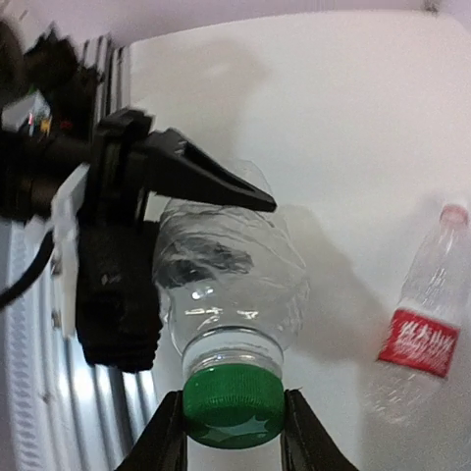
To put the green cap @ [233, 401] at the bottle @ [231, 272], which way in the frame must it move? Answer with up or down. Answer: up
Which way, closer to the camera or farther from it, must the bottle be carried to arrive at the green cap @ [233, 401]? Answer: closer
